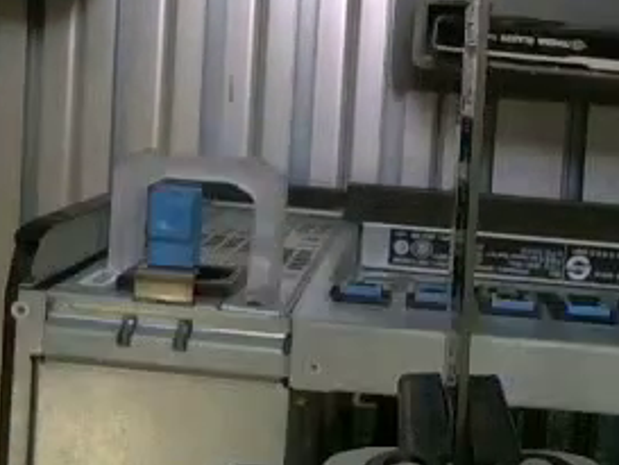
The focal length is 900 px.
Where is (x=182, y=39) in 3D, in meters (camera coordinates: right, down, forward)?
(-0.055, -0.084, 0.385)

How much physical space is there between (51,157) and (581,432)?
0.254 metres

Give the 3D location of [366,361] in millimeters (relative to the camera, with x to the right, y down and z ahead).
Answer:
(14, 31, 222)

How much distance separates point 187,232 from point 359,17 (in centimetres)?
17.9

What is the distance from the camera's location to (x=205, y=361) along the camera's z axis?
22.8cm

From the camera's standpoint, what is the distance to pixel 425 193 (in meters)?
0.373

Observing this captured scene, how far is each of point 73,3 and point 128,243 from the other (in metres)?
0.181

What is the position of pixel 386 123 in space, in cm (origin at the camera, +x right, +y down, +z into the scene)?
(3.3, -4.7, 38.0)

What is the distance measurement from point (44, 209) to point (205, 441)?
0.658 feet

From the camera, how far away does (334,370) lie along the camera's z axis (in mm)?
223

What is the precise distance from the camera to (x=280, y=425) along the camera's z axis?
23.2 cm

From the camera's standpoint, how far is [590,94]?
0.368 meters

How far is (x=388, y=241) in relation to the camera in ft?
1.222

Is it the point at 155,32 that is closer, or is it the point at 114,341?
the point at 114,341

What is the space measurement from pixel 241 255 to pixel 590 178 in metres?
0.169

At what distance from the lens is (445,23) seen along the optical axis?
30.9 centimetres

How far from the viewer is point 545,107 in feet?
1.221

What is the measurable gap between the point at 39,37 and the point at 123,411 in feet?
0.713

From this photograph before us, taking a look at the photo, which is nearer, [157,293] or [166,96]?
[157,293]

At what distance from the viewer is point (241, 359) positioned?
0.227 m

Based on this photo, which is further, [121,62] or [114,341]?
[121,62]
